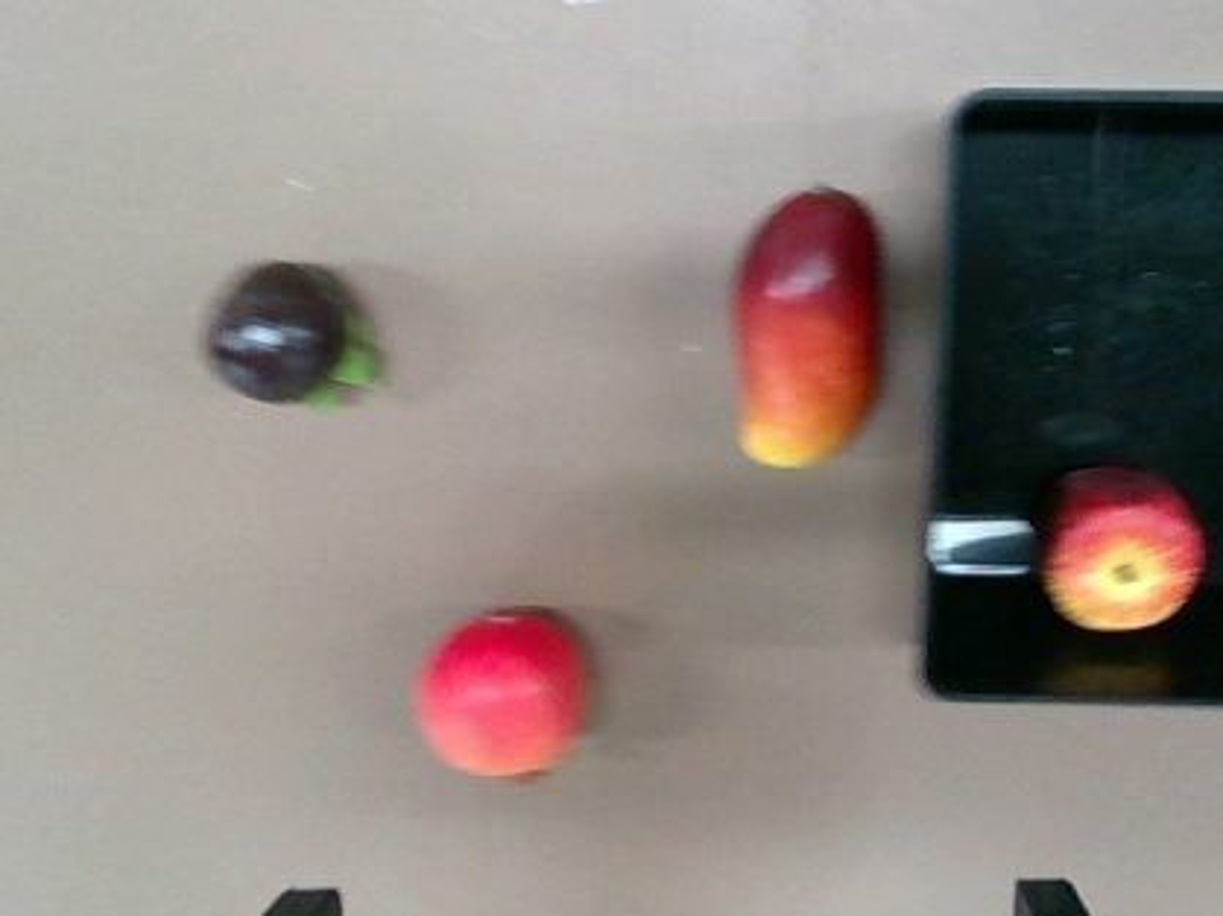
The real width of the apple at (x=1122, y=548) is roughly 0.07 meters.
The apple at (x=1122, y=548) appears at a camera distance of 0.48 meters.
